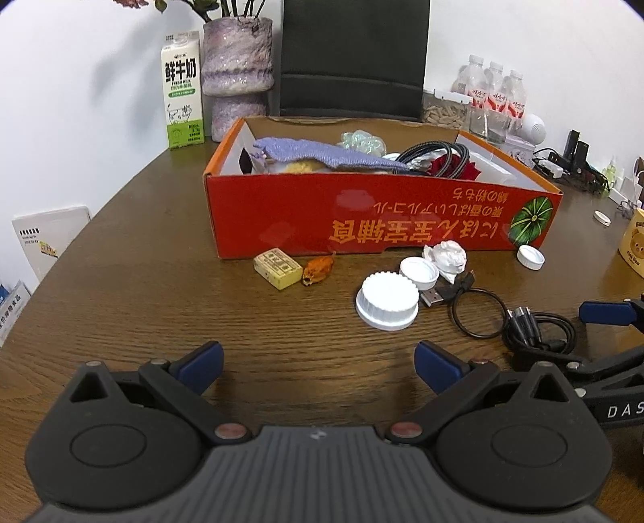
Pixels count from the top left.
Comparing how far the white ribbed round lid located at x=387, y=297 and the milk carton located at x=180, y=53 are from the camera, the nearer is the white ribbed round lid.
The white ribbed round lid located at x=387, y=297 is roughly 4 cm across.
